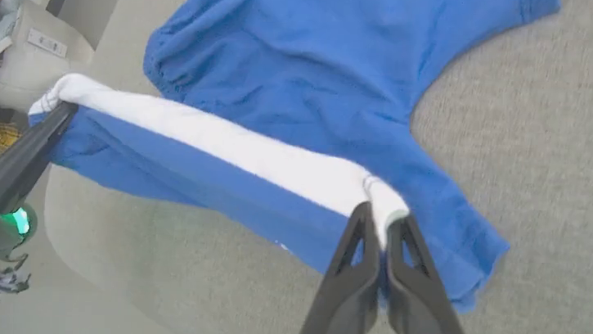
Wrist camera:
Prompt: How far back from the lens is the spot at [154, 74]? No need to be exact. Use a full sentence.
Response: The range from the camera to the spot at [154, 74] is 14 inches.

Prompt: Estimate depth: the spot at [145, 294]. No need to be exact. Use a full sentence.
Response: From the lens, the spot at [145, 294] is about 14 inches away.

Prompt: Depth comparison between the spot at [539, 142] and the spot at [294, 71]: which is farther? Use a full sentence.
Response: From the camera's viewpoint, the farther of the spot at [539, 142] and the spot at [294, 71] is the spot at [294, 71].

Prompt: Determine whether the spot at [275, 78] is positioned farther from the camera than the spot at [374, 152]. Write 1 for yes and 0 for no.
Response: 1

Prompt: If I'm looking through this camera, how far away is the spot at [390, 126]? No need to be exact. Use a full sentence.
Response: From where the picture was taken, the spot at [390, 126] is about 9 inches away.

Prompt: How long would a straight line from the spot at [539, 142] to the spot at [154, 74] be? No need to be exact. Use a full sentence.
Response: As the crow flies, the spot at [539, 142] to the spot at [154, 74] is 11 inches.

